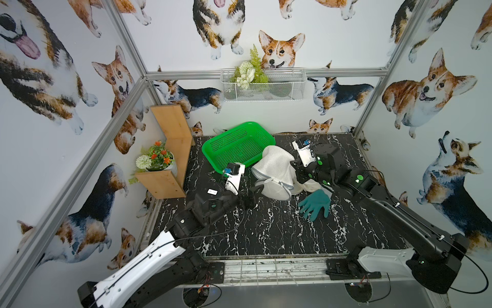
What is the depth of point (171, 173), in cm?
81.0
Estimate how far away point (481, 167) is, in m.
0.585
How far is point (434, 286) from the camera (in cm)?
42.5
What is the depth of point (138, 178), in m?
0.820
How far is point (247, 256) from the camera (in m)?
0.803
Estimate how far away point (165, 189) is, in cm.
89.7
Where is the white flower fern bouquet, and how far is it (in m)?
(252, 71), 0.795 m
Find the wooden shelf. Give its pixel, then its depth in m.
(168, 183), 0.857 m
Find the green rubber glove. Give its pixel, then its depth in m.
(318, 199), 0.945 m
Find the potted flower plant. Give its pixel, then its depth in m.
(157, 157), 0.842 m
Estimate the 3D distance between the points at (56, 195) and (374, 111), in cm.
139.6
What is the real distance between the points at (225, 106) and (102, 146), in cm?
62.7
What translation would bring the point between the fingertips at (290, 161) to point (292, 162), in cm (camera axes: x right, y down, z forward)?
0.2, 0.4, -2.5
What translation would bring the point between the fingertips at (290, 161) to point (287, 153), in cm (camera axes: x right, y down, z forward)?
-1.6, -2.8, -1.6
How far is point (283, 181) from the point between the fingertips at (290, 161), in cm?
8.4
